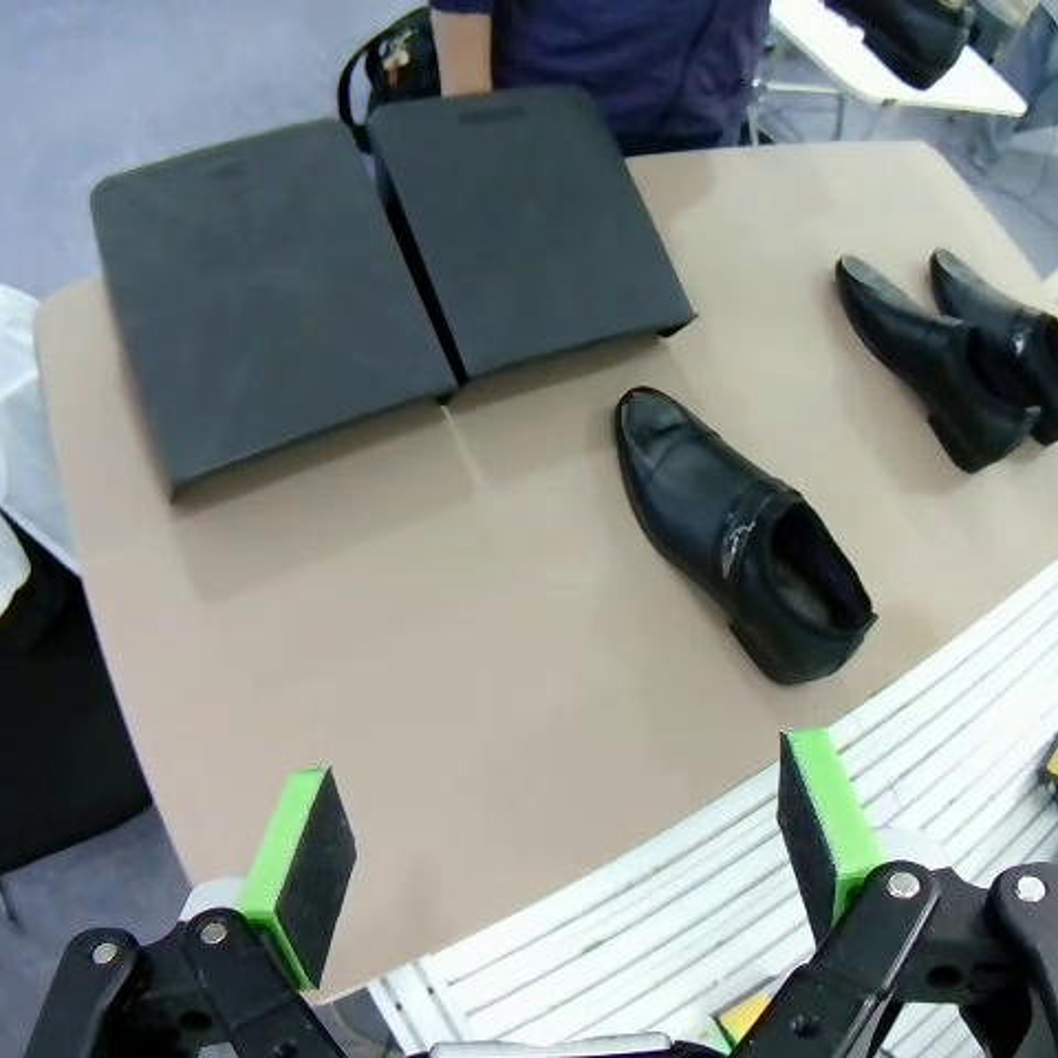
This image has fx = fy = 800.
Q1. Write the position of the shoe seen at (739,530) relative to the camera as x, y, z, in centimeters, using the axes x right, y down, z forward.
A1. (13.0, -1.2, 55.9)

